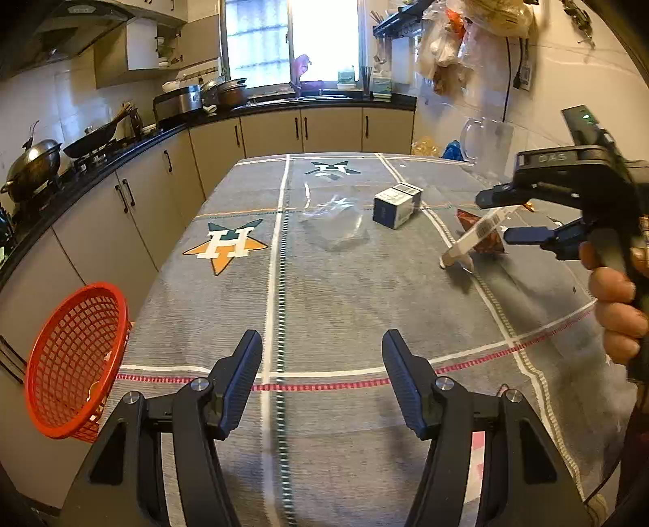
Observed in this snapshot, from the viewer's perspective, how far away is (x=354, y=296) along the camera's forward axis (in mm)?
217

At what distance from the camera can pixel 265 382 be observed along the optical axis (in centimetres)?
15.7

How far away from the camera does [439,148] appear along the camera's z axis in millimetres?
917

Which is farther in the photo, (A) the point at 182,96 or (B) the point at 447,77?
(A) the point at 182,96

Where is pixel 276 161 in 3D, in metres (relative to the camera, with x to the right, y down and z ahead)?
(-0.100, -0.238, 0.504)

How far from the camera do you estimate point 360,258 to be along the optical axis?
0.256m

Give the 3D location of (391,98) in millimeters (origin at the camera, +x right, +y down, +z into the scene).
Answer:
(514, -1272, 1486)

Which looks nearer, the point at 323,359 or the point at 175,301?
the point at 323,359

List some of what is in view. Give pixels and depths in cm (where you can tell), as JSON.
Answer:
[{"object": "red plastic mesh basket", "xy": [75, 357]}, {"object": "grey patterned tablecloth", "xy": [345, 308], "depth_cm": 20.7}, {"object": "crumpled clear plastic cup", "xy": [335, 227]}]

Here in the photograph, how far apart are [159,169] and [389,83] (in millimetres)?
1620

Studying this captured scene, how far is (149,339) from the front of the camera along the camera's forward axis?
17.4 cm

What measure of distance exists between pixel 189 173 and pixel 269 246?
142.0 centimetres

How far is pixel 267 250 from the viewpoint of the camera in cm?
26.6

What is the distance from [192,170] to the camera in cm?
134.4

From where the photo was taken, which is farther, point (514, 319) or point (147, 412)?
point (514, 319)

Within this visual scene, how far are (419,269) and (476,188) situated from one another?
1.055 feet

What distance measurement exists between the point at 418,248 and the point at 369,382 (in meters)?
0.170

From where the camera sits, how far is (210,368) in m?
0.161
